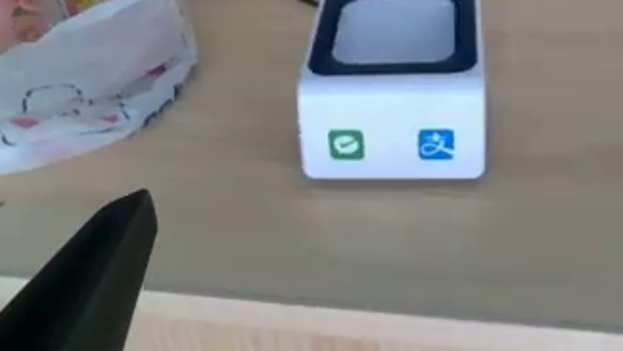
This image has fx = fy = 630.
Operator: For the log: distance between the spot at x=478, y=148 and the scanner at x=393, y=81?
Robot: 2.3 in.
Operator: In terms of distance to the camera, which is greater: the spot at x=503, y=2 or the scanner at x=393, y=81?
Robot: The spot at x=503, y=2.
Operator: Compute the depth of the spot at x=179, y=183 in camera coordinates.
Robot: 15.2 in.
Operator: which of the spot at x=608, y=22 and the spot at x=478, y=148 does the camera see from farther away
Robot: The spot at x=608, y=22.
Operator: How far does the spot at x=434, y=233 lie from the point of view of this shot?
Robot: 12.7 in.
